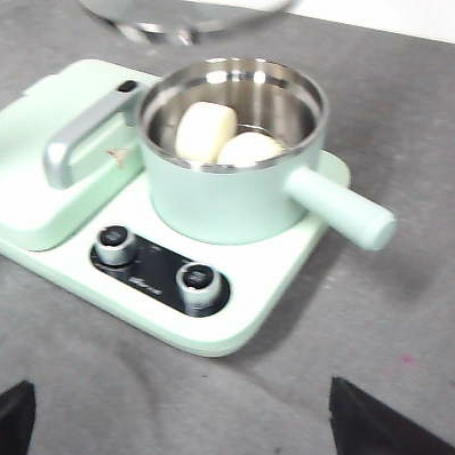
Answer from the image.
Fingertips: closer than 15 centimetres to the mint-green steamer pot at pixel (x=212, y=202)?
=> No.
